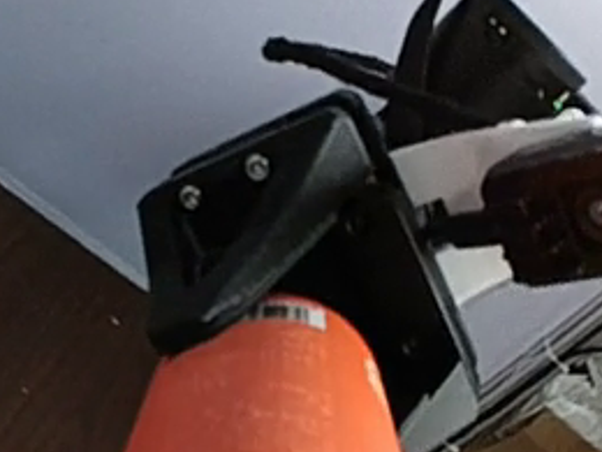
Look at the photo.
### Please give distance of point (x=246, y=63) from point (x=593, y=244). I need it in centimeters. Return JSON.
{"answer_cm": 58.2}

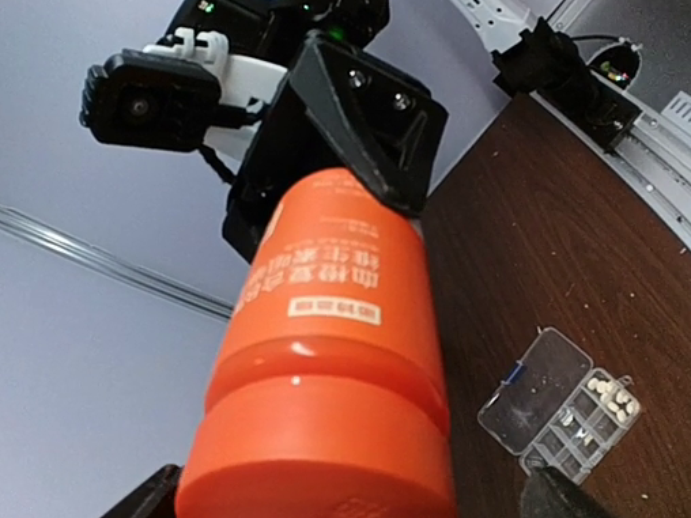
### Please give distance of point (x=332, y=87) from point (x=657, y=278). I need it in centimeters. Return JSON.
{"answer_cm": 38.7}

